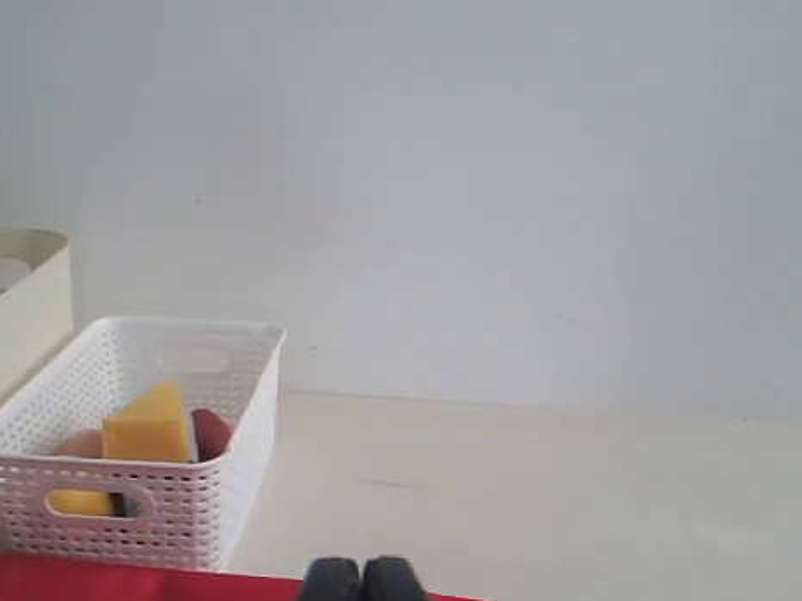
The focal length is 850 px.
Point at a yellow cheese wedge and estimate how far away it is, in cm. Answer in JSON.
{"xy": [153, 428], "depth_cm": 50.6}
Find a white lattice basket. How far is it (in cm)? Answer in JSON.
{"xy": [191, 506], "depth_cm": 46.9}
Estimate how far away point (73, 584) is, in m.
0.477
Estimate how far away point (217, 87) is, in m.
0.633
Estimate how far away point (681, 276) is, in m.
0.654
